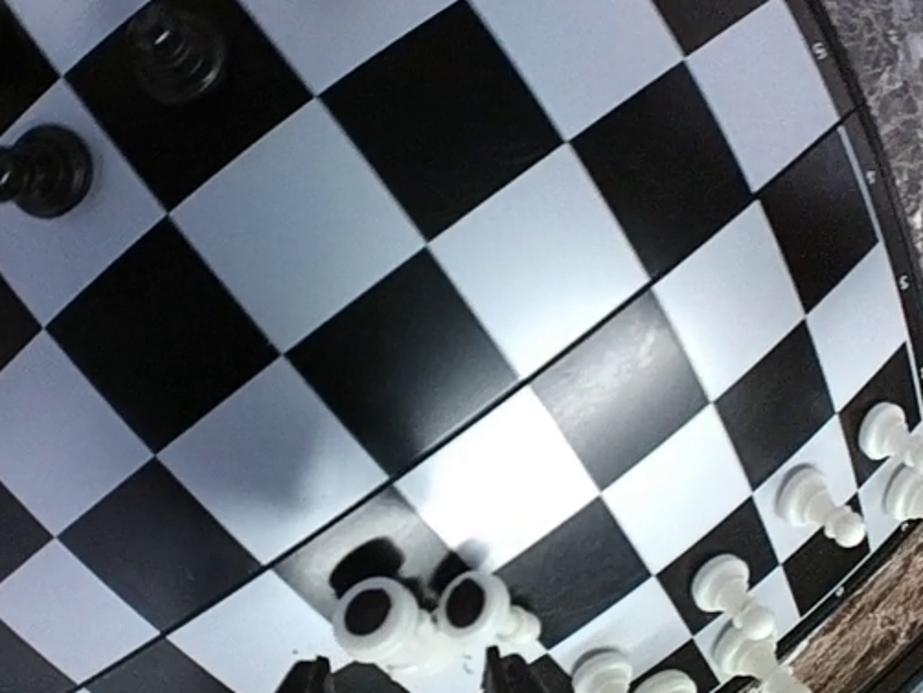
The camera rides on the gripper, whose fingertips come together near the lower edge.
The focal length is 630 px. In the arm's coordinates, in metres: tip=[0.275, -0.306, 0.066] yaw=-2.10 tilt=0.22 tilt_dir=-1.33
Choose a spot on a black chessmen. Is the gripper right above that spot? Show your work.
Black chessmen: pixel (39, 173)
Spot straight below the gripper: (389, 605)
Gap right in the image ≈ -0.052 m
Gap up in the image ≈ 0.082 m
Image right, in the arm's axes = (cos(yaw), sin(yaw)) = (cos(-2.10), sin(-2.10)) = (-0.505, -0.863)
Image up, in the arm's axes = (-sin(yaw), cos(yaw)) = (0.863, -0.505)
Move = gap right × image right + gap up × image up = -0.052 × (-0.505, -0.863) + 0.082 × (0.863, -0.505) = (0.097, 0.003) m
Target = tip + move = (0.275, -0.306) + (0.097, 0.003) = (0.372, -0.303) m
Length of the move = √(0.097² + 0.003²) = 0.097 m
Lined up (within 0.02 m)? 0.097 ≥ 0.02, so no
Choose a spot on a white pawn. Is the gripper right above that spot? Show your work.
White pawn: pixel (804, 499)
Spot straight below the gripper: (389, 605)
Gap right in the image ≈ 0.104 m
Gap up in the image ≈ 0.004 m
Image right, in the arm's axes = (cos(yaw), sin(yaw)) = (cos(-2.10), sin(-2.10)) = (-0.505, -0.863)
Image up, in the arm's axes = (-sin(yaw), cos(yaw)) = (0.863, -0.505)
Move = gap right × image right + gap up × image up = 0.104 × (-0.505, -0.863) + 0.004 × (0.863, -0.505) = (-0.049, -0.092) m
Target = tip + move = (0.275, -0.306) + (-0.049, -0.092) = (0.226, -0.398) m
Length of the move = √((-0.049)² + (-0.092)²) = 0.104 m
Lined up (within 0.02 m)? 0.104 ≥ 0.02, so no
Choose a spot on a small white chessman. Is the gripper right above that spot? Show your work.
Small white chessman: pixel (911, 499)
Spot straight below the gripper: (389, 605)
Gap right in the image ≈ 0.154 m
Gap up in the image ≈ -0.006 m (measured in the arm's xy plane; from this camera angle, the point appears above the landing spot)
Image right, in the arm's axes = (cos(yaw), sin(yaw)) = (cos(-2.10), sin(-2.10)) = (-0.505, -0.863)
Image up, in the arm's axes = (-sin(yaw), cos(yaw)) = (0.863, -0.505)
Move = gap right × image right + gap up × image up = 0.154 × (-0.505, -0.863) + (-0.006) × (0.863, -0.505) = (-0.083, -0.130) m
Target = tip + move = (0.275, -0.306) + (-0.083, -0.130) = (0.192, -0.436) m
Length of the move = √((-0.083)² + (-0.130)²) = 0.154 m
Lined up (within 0.02 m)? 0.154 ≥ 0.02, so no
